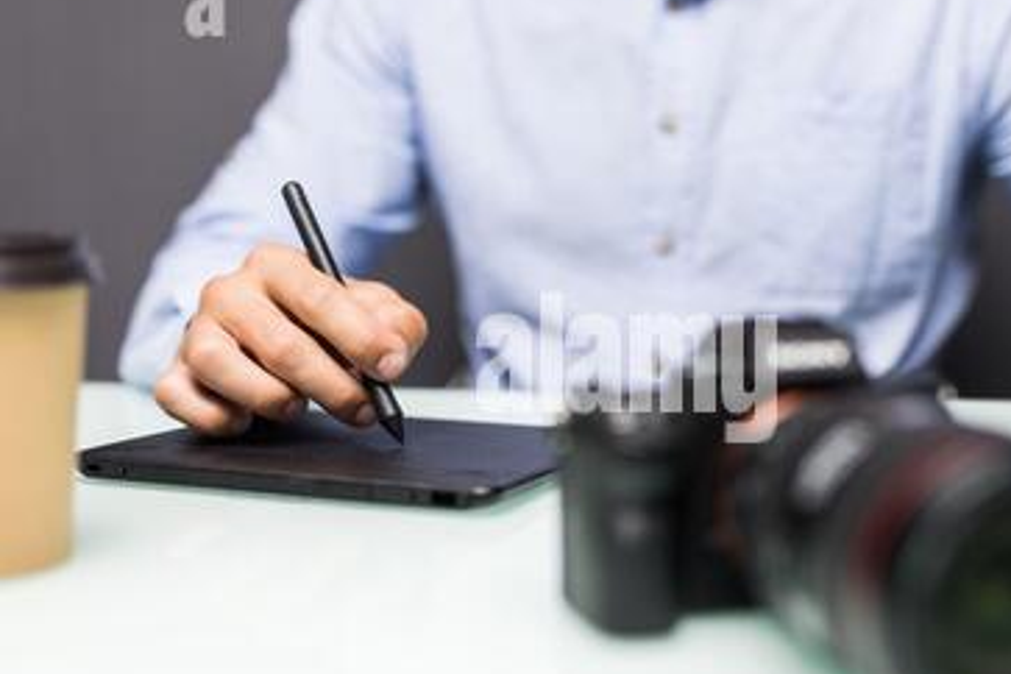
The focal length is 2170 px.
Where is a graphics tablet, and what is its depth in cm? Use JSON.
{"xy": [341, 460], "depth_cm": 96.1}
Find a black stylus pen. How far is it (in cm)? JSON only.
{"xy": [332, 268], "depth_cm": 101.8}
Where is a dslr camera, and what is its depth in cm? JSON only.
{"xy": [867, 533], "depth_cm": 67.6}
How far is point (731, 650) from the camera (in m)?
0.777
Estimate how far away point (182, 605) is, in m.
0.808
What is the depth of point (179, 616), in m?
0.797
